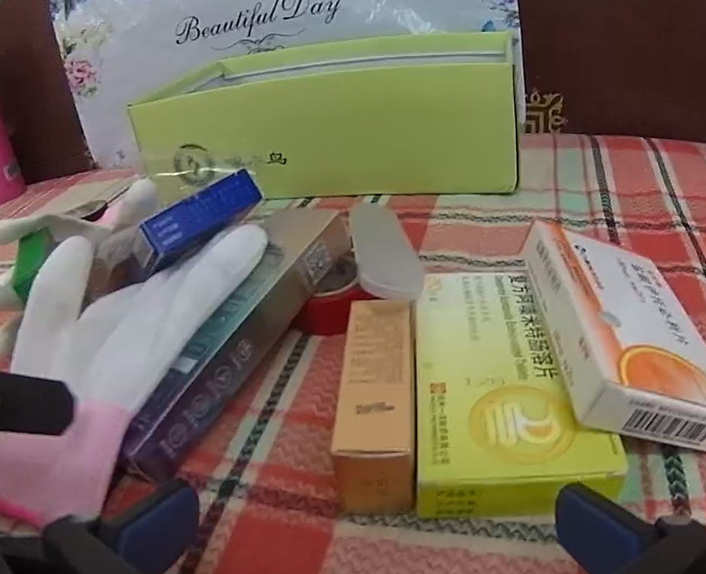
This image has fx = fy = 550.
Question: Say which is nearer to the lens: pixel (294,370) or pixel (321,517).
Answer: Pixel (321,517).

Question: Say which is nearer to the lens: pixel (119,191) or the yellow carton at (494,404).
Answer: The yellow carton at (494,404).

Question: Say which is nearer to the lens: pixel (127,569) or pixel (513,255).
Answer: Pixel (127,569).

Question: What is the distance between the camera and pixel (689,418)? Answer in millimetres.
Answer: 155 mm.

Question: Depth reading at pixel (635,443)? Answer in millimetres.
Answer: 177 mm.

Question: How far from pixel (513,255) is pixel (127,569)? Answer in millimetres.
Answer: 268 mm.

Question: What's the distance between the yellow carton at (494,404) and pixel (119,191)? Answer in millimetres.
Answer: 438 mm.

